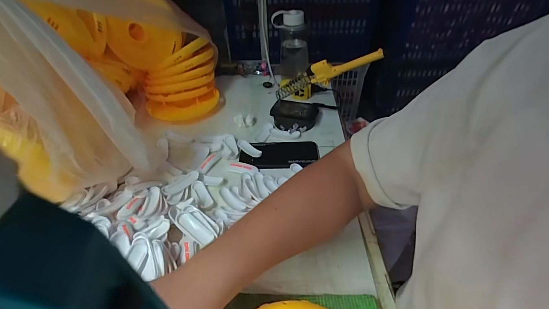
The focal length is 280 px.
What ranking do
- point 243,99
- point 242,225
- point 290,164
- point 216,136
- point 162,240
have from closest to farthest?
1. point 242,225
2. point 162,240
3. point 290,164
4. point 216,136
5. point 243,99

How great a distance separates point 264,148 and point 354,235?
9.65 inches

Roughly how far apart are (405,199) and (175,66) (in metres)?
0.576

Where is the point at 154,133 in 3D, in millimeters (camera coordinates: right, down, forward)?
(-279, -48, 645)

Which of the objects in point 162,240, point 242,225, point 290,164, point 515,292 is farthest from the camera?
point 290,164

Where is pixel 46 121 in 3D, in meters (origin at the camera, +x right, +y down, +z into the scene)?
(-0.263, -0.038, 0.321)

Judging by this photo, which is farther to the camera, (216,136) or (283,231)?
(216,136)

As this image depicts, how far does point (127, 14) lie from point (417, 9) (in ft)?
4.424

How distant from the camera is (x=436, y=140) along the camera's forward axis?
0.254 metres

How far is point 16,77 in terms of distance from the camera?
293 mm

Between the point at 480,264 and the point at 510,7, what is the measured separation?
1734 mm

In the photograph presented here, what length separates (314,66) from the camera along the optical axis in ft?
1.858

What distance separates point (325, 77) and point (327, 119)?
12.5cm

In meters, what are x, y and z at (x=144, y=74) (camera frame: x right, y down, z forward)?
(-0.325, -0.200, 0.695)

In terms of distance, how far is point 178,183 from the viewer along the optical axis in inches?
20.04

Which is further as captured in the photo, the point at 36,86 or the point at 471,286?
the point at 36,86

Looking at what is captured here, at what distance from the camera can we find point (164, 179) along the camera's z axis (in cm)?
52.4

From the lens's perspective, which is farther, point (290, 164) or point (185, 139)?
point (185, 139)

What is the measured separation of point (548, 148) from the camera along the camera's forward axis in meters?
0.181

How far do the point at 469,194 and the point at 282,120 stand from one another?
45.6cm

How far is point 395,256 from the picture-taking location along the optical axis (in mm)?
1047

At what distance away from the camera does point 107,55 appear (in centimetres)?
70.2

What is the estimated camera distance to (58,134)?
333mm
